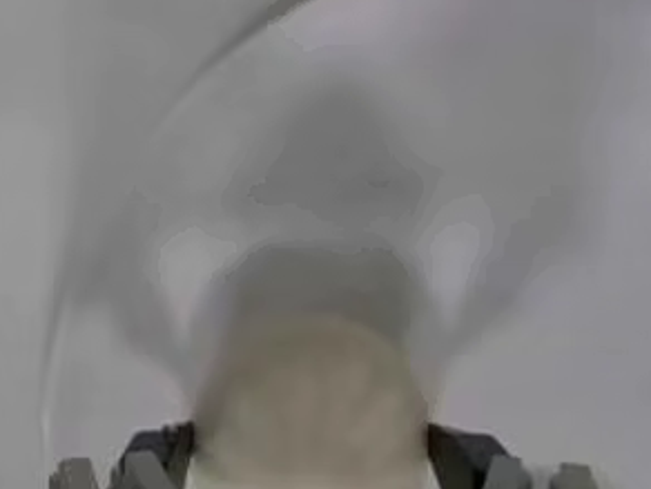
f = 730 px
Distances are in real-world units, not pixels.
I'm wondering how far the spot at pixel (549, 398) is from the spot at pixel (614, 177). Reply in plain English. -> approx 8 centimeters
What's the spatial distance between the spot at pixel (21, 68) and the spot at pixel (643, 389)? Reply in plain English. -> That's roughly 25 centimeters.
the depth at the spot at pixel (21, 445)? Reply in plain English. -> It's 25 centimeters away.
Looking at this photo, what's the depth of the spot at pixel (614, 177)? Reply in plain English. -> About 25 centimeters.
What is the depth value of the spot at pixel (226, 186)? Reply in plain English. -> Looks like 23 centimeters.
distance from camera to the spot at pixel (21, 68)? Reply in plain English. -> 25 centimeters, roughly.
